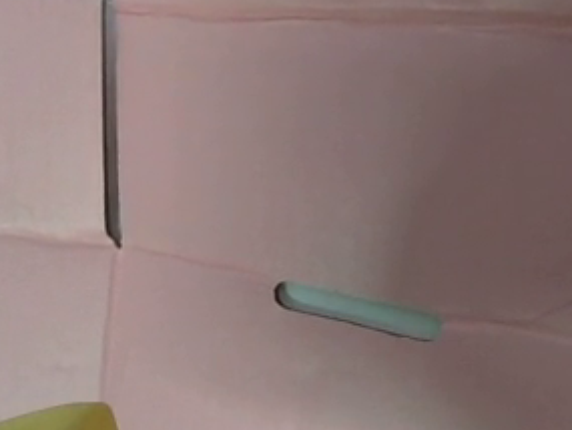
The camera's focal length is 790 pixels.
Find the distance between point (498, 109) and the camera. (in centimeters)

About 10.0 cm.

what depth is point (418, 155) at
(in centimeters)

About 10.7 cm.

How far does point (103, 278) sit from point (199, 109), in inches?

About 1.4 in.

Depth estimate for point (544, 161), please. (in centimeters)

About 9.7 cm.

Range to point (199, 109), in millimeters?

About 129 mm.

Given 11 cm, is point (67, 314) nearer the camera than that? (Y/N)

N.

